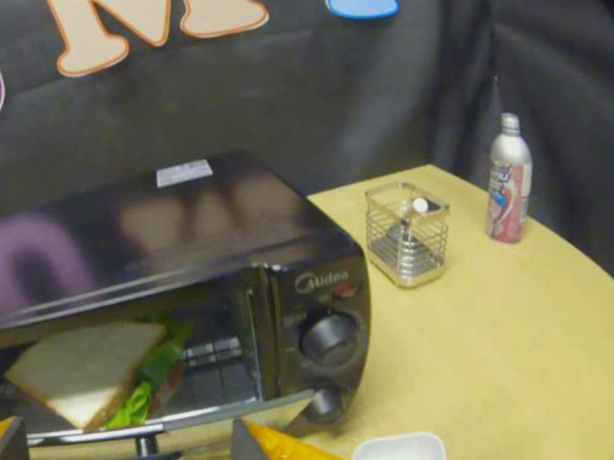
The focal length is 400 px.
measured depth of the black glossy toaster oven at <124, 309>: 6.6 inches.
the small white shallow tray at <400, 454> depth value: 10.0 inches.
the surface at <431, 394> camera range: 12.7 inches.
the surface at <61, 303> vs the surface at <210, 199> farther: The surface at <210, 199>.
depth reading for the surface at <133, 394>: 8.9 inches.
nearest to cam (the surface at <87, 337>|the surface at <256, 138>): The surface at <87, 337>.
